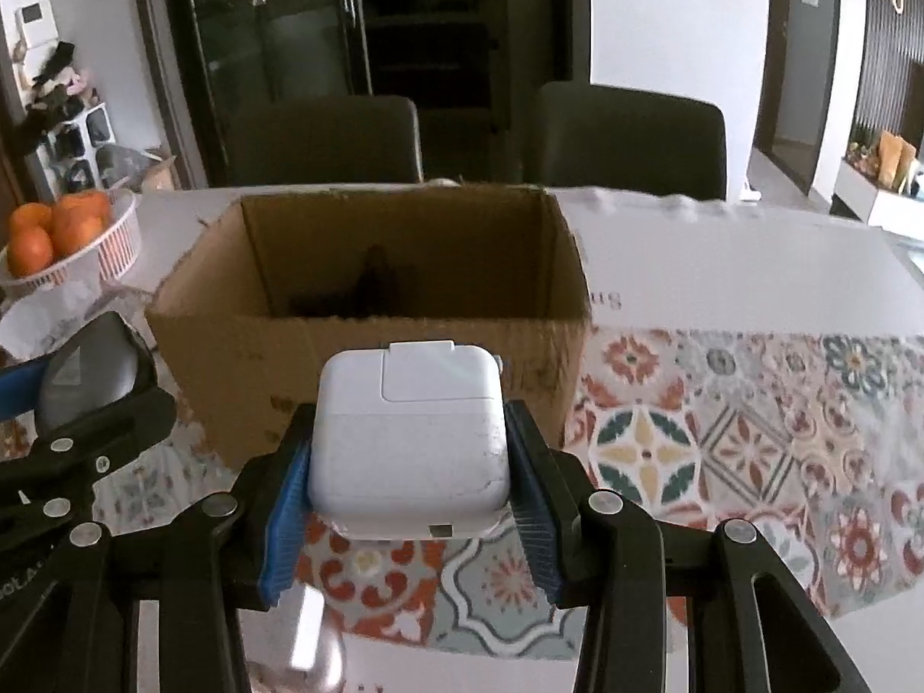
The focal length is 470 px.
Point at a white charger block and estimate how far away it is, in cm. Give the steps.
Position in the image: (408, 458)
Edge pixels: (312, 441), (505, 438)
Apparent span = sqrt((505 - 312)^2 + (441 - 438)^2) = 193 px
True span ≈ 4.2 cm
Depth = focal length * true span / apparent span = 470 * 4.2 / 193 = 10.2 cm
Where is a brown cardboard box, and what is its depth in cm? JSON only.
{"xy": [298, 279], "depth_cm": 36.9}
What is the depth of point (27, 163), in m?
1.473
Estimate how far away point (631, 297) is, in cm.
43.9
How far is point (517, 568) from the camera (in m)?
0.247
